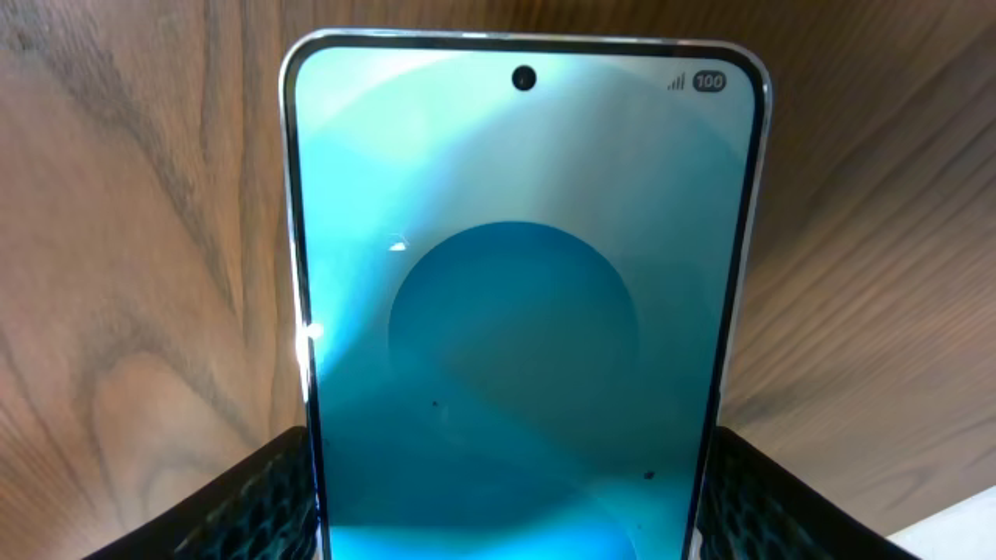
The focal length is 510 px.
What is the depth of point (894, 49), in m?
0.127
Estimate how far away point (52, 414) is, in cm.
20.6
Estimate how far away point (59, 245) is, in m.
0.147
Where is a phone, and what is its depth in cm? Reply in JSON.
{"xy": [523, 168], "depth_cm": 7.4}
